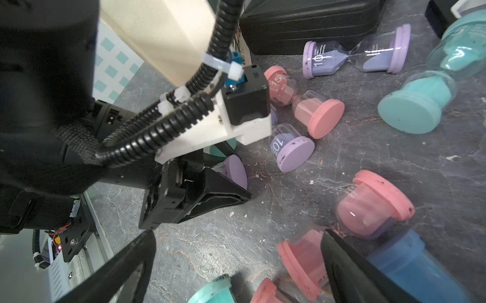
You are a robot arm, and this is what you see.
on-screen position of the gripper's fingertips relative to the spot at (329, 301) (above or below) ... above
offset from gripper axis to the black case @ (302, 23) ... 82 mm to the right and 124 mm up
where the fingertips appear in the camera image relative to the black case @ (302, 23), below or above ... below
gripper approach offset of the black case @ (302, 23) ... 208 mm
